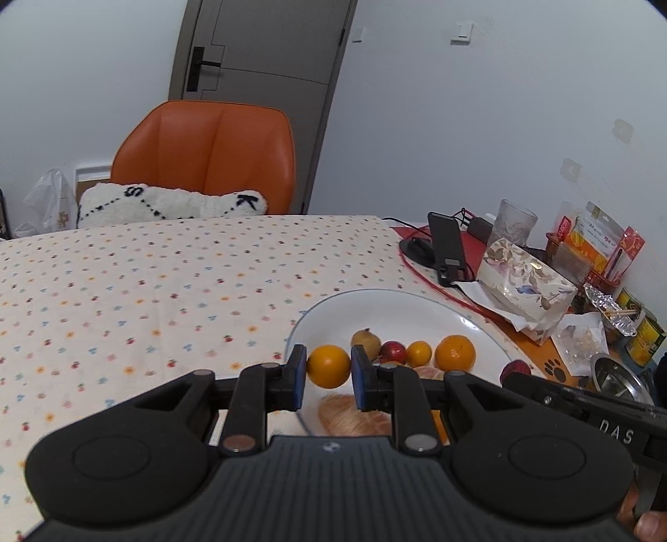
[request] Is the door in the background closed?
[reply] Yes, the door is closed.
[request] Please tell me the depth of the small orange at (328, 369) as seen from the camera.
[reply] About 14cm.
[request] In this image, which is closer: the spot at (455, 353) or pixel (459, 318)?
[reply] Going with the spot at (455, 353).
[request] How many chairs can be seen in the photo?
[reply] One chair
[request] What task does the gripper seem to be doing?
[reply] It seems to be picking up or placing a small orange fruit at the plate.
[request] How far apart are pixel (174, 88) and the orange chair at (209, 154) in real space, point to point?
[reply] I get 89cm.
[request] Camera-to-white plate at (334, 309) range?
[reply] Approximately 27cm.
